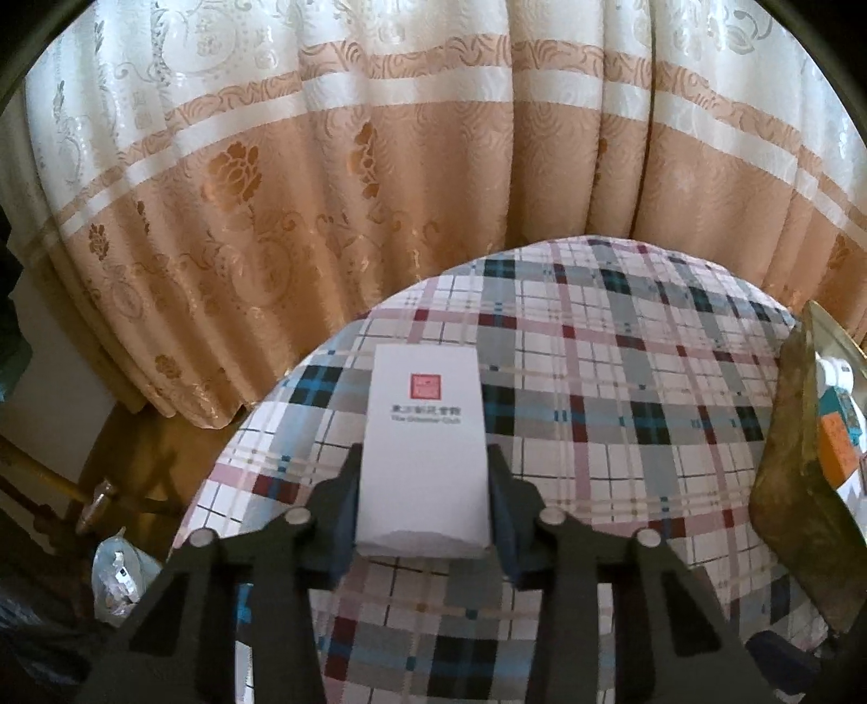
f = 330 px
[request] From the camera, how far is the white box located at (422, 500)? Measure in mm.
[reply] It's about 93 mm away.
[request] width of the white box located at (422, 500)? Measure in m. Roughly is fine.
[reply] About 0.04 m.
